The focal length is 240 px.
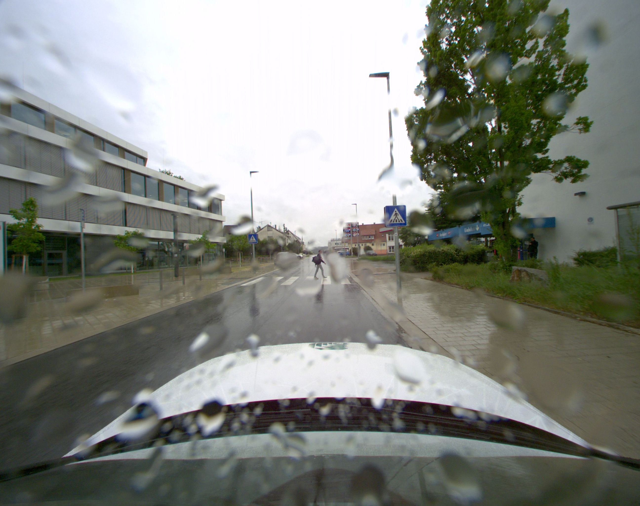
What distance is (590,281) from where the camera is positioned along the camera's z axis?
587 centimetres

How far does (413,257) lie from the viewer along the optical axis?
15.5m

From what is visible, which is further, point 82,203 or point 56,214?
point 82,203

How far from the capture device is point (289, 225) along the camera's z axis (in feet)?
63.4

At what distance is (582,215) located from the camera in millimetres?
12312

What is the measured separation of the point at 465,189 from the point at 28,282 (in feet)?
85.5

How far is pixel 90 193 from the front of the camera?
86.3ft

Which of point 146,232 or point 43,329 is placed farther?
point 146,232

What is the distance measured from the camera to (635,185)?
1026 cm

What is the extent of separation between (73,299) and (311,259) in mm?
9946

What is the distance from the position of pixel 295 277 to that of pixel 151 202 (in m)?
29.5

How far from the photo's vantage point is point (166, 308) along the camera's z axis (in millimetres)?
6825

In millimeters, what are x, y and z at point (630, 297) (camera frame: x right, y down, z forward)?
(5276, 782, 4122)

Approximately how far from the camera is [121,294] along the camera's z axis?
30.9ft

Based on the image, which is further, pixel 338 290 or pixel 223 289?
pixel 223 289

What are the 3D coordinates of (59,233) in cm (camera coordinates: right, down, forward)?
(-2721, -186, 2459)

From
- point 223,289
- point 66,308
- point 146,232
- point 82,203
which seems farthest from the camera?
point 146,232

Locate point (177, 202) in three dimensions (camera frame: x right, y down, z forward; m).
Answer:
(-23.24, -7.63, 37.89)

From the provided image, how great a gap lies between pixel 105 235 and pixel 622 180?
42.5 metres

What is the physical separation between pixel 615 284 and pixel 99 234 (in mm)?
38883

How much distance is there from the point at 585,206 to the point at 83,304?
74.3ft

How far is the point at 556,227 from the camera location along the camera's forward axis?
45.1 ft

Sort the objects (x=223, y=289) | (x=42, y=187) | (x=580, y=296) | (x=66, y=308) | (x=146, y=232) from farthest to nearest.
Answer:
1. (x=146, y=232)
2. (x=42, y=187)
3. (x=223, y=289)
4. (x=66, y=308)
5. (x=580, y=296)
